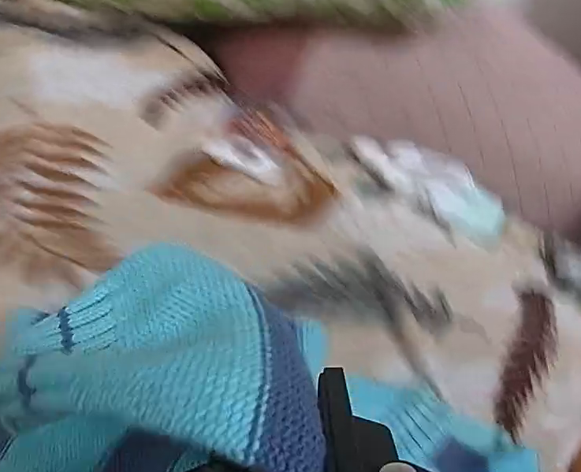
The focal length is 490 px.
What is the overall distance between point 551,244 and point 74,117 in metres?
0.52

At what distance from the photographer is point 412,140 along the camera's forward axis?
0.51m

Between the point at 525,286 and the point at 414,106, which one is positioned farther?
the point at 414,106

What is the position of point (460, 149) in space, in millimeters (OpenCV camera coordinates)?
(188, -97, 507)

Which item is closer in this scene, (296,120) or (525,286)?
(525,286)

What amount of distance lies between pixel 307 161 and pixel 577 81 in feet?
1.29

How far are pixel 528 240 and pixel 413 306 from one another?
24.7cm

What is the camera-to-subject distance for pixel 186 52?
458 millimetres

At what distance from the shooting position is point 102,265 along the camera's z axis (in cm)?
27.3

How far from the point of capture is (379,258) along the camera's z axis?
0.36 m

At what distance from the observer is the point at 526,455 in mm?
252

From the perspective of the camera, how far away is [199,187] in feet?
1.19

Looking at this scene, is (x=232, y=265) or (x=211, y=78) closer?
(x=232, y=265)

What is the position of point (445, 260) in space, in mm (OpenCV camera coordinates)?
(141, 21, 425)

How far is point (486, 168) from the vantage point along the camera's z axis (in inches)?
20.22

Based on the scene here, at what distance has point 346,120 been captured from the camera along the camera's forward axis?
0.50 m

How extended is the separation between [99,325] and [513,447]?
0.26m
